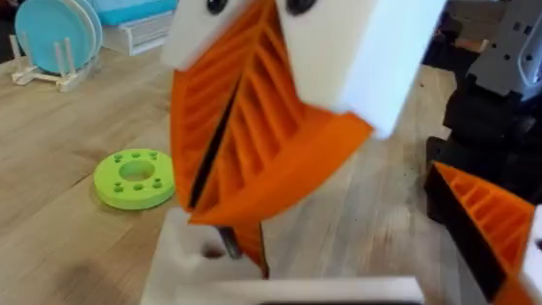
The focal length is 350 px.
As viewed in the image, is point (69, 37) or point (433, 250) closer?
point (433, 250)

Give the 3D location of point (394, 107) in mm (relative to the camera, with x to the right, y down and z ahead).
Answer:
(40, -14, 113)

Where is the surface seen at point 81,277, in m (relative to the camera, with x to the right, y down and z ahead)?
(-0.163, 0.107, 0.296)

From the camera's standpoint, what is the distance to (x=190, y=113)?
0.485ft

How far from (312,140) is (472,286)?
341 mm

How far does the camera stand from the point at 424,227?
1.357 ft

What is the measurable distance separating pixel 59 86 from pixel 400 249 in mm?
531

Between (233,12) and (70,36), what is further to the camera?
(70,36)

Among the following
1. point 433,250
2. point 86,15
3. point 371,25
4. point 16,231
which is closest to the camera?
point 371,25

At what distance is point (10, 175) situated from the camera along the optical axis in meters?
0.380

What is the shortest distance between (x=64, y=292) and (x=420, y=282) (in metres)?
0.325

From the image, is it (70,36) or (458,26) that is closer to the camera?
(70,36)

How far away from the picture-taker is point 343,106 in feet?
0.334

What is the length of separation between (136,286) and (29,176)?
0.196 m

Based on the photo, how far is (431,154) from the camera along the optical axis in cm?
53.2

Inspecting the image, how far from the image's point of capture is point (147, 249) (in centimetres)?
32.9

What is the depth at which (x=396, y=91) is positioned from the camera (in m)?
0.111

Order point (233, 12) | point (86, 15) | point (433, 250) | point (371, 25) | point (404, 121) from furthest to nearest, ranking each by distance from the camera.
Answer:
point (404, 121)
point (86, 15)
point (433, 250)
point (233, 12)
point (371, 25)

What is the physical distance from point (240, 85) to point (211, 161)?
3.1 cm

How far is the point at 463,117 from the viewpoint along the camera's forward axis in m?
0.420

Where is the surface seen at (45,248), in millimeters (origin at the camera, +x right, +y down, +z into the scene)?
(-205, 87, 313)

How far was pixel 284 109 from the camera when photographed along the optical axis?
0.118 metres

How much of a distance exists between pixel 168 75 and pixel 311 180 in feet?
1.877
